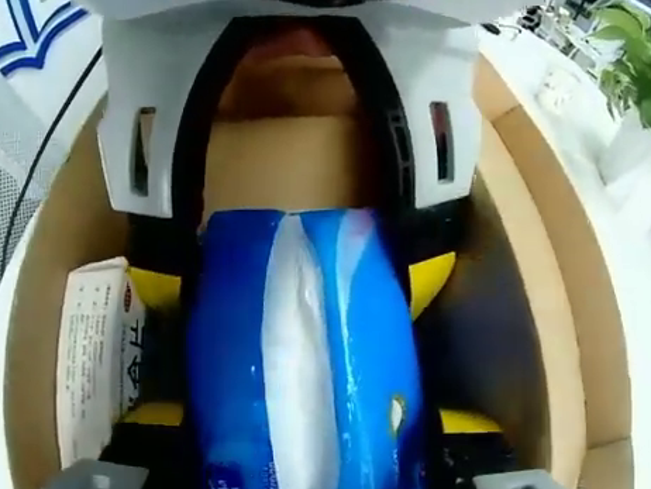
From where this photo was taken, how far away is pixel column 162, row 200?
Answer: That's 77 mm.
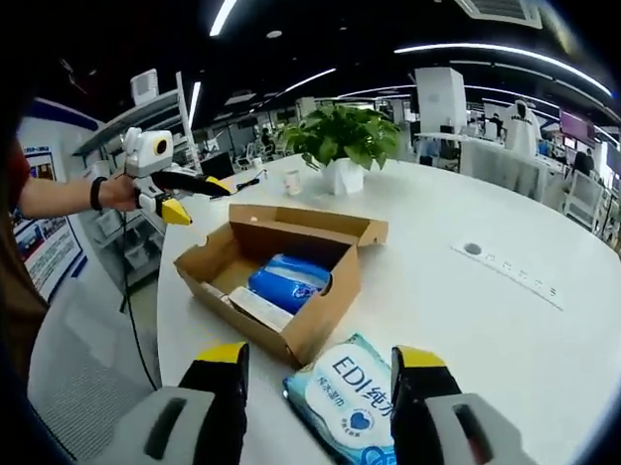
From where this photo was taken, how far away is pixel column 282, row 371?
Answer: That's 215 mm.
